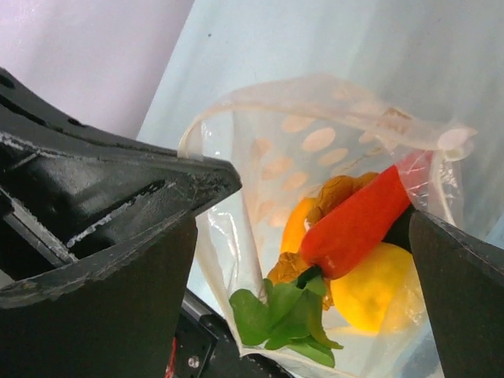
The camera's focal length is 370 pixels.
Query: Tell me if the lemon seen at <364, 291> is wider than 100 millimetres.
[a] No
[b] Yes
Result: a
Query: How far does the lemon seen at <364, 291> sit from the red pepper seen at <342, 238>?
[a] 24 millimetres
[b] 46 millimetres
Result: b
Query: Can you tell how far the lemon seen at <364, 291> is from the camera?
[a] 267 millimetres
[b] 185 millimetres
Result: a
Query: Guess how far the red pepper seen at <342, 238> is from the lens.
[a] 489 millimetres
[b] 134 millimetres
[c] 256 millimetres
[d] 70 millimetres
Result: c
